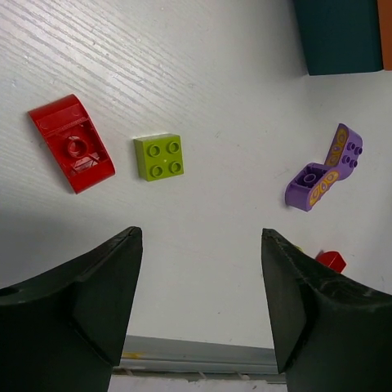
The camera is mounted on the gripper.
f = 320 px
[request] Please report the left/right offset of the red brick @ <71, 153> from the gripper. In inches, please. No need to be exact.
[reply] Left: 3 in.
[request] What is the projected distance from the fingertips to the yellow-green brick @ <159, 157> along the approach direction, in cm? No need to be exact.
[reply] 10 cm.
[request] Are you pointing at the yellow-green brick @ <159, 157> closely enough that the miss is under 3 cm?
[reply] No.
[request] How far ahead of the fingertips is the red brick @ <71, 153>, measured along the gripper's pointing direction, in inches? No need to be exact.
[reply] 3 in.
